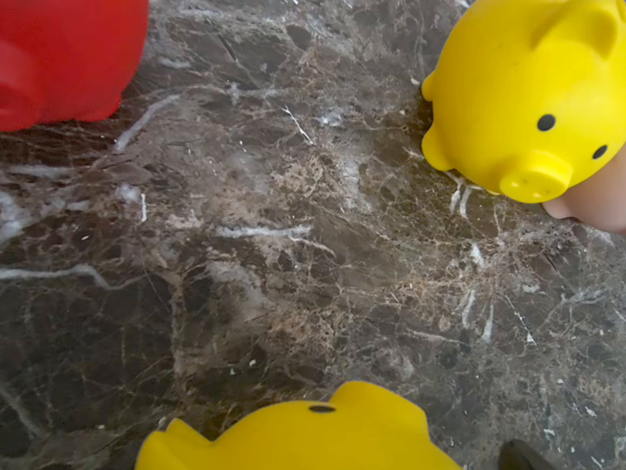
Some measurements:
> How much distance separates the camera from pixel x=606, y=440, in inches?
8.6 inches.
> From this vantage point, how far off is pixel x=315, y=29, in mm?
242 millimeters.
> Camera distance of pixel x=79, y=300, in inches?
5.7 inches.
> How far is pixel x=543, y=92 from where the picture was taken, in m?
0.168 meters.
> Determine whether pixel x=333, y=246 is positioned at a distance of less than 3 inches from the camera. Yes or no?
No.
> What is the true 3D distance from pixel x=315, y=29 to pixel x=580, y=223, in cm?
24.2 centimeters.
